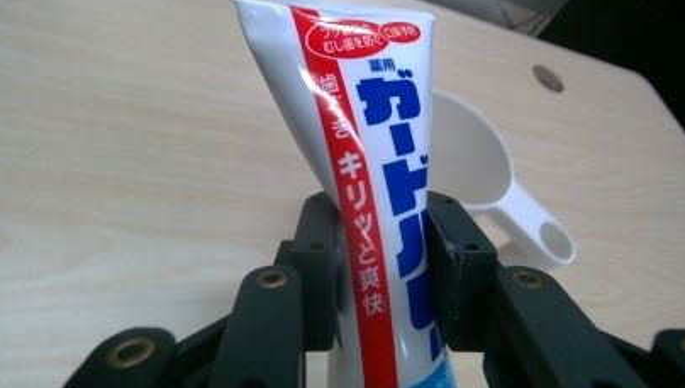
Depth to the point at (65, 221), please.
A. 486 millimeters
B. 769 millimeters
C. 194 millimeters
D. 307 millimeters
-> C. 194 millimeters
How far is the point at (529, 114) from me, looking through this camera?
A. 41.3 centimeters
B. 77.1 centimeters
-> A. 41.3 centimeters
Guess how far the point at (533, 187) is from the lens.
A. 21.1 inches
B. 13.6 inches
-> B. 13.6 inches
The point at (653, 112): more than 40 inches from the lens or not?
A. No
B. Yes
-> A. No
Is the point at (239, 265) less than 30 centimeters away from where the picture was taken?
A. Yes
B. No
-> A. Yes
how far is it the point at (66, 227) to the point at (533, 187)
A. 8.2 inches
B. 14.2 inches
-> B. 14.2 inches
